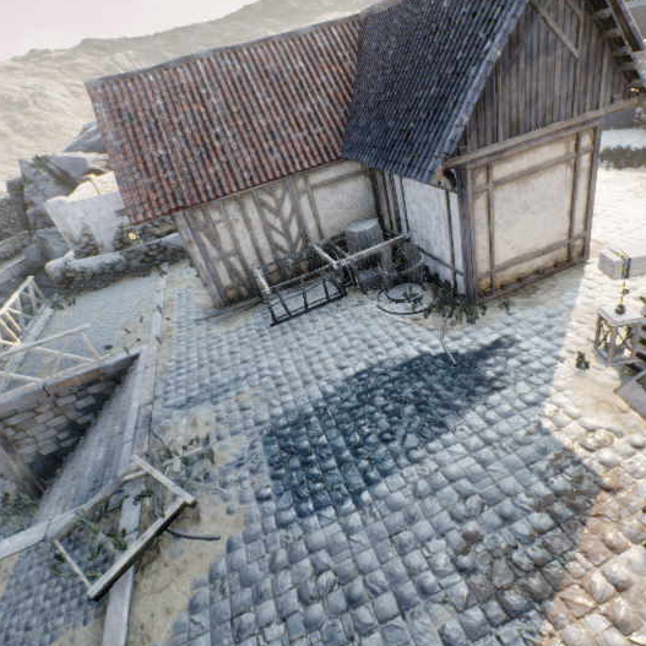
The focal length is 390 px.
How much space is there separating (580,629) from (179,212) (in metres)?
9.96

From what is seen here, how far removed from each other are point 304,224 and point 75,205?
9732mm

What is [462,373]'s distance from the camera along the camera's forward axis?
6745 mm

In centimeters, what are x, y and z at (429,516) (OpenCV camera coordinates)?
(133, 239, 492)

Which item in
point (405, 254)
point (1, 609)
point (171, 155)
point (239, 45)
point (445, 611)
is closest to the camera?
point (445, 611)

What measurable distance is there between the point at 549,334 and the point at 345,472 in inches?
175

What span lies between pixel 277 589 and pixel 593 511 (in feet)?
12.3

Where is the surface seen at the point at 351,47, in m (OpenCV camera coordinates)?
(0.81, -7.87, 10.83)

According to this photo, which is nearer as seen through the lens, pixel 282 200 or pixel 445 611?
pixel 445 611

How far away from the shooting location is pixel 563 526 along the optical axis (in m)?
4.42

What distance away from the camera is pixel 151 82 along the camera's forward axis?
10.2 m

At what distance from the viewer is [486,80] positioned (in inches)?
224

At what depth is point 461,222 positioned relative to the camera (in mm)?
7390

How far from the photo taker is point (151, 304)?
41.6 feet

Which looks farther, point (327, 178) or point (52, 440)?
point (52, 440)

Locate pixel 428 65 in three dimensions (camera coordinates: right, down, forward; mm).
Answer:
(1988, -4850, 7107)

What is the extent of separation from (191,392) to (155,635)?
4249 mm

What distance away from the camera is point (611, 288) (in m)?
7.55

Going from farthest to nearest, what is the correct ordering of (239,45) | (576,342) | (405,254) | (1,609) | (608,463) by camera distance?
(239,45) > (405,254) > (576,342) > (1,609) > (608,463)

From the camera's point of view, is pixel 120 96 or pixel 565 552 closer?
pixel 565 552

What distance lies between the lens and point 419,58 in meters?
7.48

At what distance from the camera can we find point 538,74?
6.32 metres

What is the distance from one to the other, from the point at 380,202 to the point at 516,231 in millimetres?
4266
